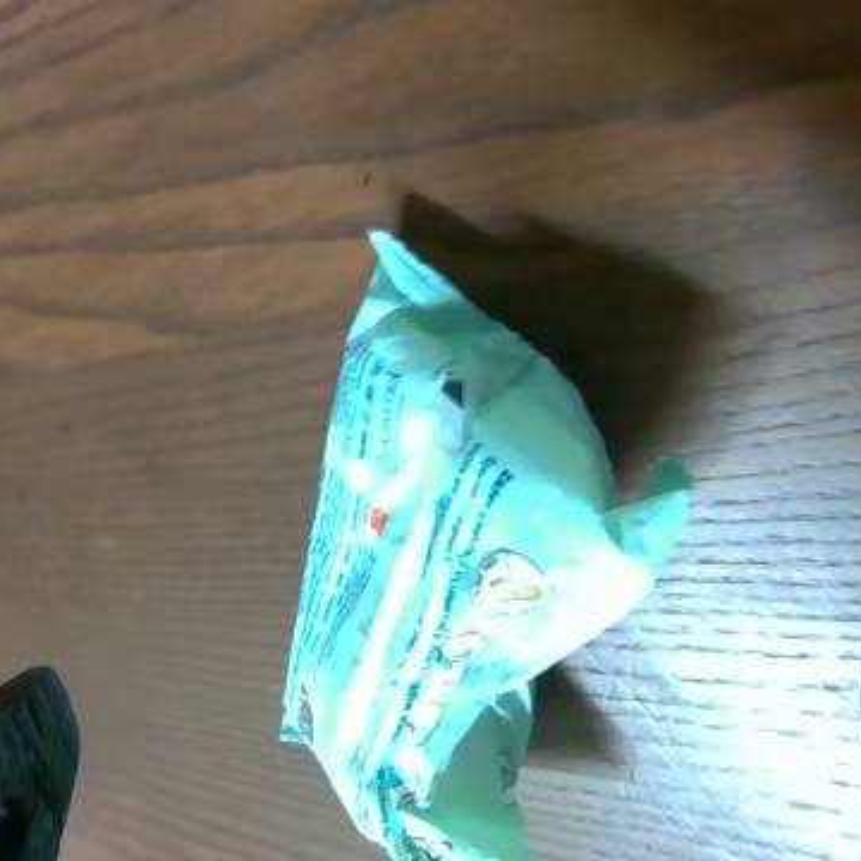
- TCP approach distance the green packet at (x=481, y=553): 3 centimeters
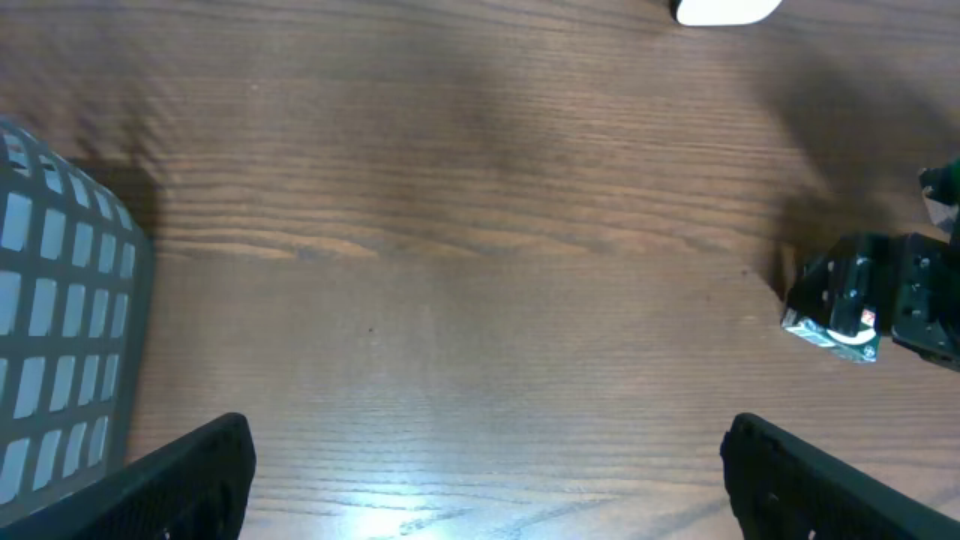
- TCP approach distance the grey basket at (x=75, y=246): 16 centimeters
